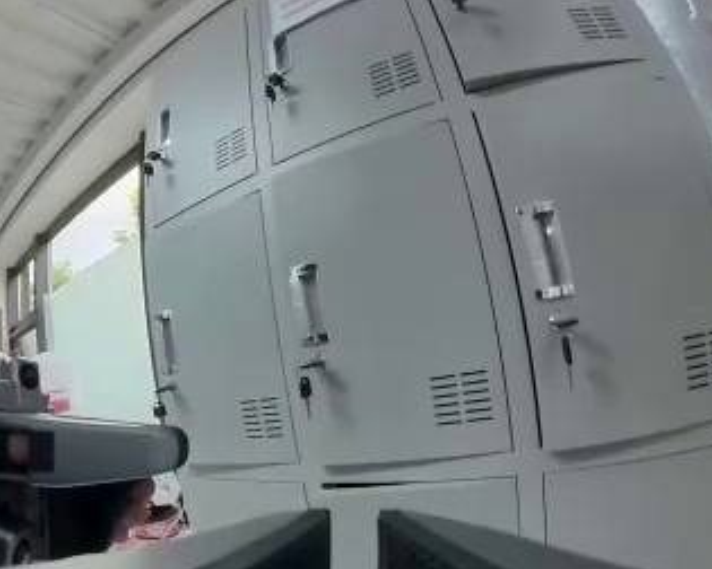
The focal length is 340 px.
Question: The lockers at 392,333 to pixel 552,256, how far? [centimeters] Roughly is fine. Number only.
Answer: 20

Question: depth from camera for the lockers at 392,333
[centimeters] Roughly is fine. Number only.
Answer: 41

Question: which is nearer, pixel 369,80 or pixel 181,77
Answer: pixel 369,80

